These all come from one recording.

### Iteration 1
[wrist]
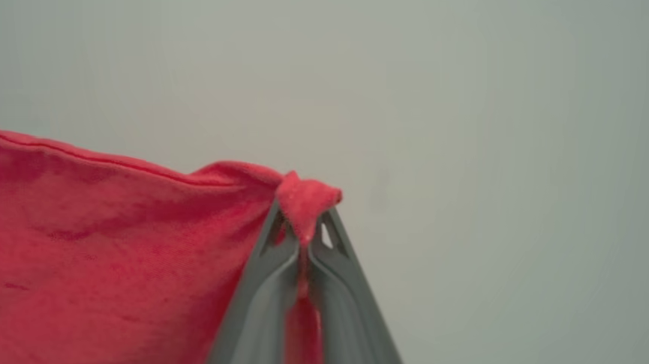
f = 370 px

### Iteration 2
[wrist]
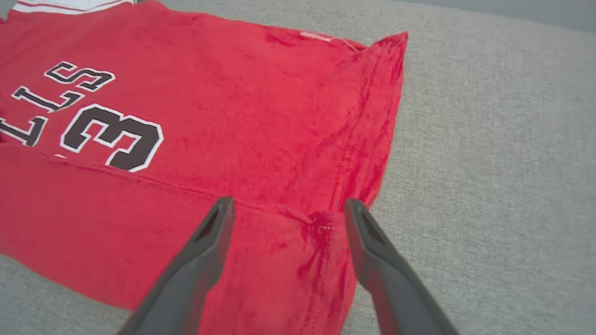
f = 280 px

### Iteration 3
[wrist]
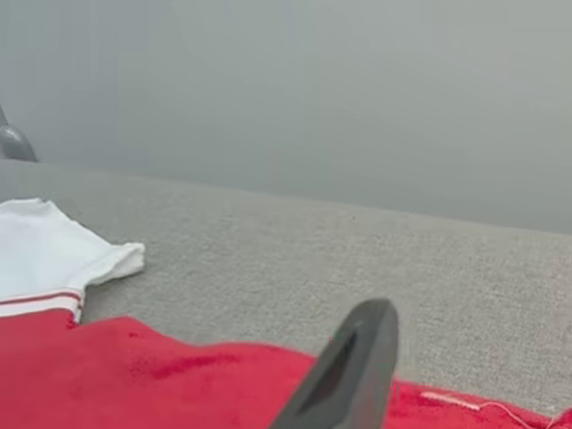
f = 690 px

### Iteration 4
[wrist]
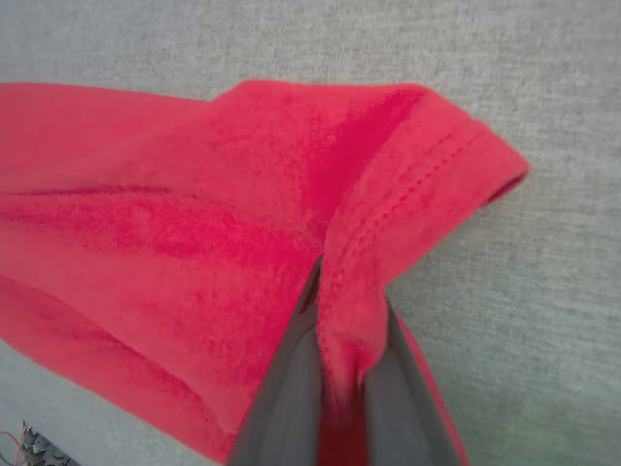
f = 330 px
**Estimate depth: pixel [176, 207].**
13.0 cm

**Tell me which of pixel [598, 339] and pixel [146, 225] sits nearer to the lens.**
Pixel [598, 339]

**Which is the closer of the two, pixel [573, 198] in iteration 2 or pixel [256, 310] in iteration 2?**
Pixel [256, 310] in iteration 2

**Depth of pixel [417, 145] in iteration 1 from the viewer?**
40.2 cm

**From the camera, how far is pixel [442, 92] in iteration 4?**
9.1 cm

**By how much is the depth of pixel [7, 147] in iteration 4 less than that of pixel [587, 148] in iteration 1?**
23.5 cm

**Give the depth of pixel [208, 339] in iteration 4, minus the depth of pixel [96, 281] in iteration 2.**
-2.5 cm

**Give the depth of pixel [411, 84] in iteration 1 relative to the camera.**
39.6 cm

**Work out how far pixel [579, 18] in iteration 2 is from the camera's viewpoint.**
42.0 cm

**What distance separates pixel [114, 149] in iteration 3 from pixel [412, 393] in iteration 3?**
66.6 cm

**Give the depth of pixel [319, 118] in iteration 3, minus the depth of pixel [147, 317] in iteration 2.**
66.2 cm

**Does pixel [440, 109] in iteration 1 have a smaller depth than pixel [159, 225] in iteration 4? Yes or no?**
No

